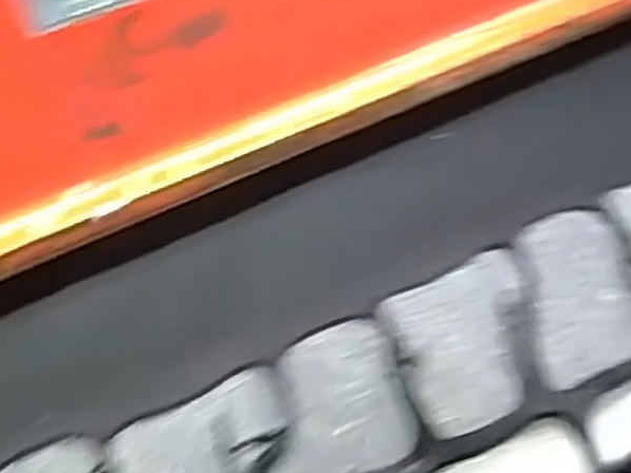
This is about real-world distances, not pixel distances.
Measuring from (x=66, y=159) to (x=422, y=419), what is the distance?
29.0cm

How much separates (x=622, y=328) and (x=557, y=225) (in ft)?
0.32

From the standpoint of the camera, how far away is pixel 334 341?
56.4cm

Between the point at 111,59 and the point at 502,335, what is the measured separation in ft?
1.01

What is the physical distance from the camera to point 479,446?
0.52 m

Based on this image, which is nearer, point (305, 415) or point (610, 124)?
point (305, 415)

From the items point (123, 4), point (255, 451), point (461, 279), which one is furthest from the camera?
point (461, 279)

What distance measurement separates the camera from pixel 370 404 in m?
0.53

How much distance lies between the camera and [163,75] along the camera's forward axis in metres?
0.57

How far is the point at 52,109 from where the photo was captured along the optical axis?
0.52 metres

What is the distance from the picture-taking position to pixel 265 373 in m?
0.55

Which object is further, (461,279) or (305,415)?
(461,279)

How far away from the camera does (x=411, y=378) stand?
1.754 feet

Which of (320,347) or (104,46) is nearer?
(104,46)

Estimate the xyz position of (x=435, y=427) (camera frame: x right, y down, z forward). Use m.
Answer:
(0.075, 0.119, 0.516)

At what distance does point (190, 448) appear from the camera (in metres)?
0.52

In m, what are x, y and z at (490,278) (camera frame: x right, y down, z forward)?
(0.125, 0.030, 0.587)

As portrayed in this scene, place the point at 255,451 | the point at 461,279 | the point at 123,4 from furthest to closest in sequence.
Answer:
the point at 461,279
the point at 255,451
the point at 123,4

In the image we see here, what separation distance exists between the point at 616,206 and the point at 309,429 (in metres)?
0.29

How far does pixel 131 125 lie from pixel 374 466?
0.912 ft

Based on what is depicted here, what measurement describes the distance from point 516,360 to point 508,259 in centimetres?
8.1

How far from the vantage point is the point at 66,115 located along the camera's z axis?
530 mm

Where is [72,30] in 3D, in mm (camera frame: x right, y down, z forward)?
(-135, -115, 473)
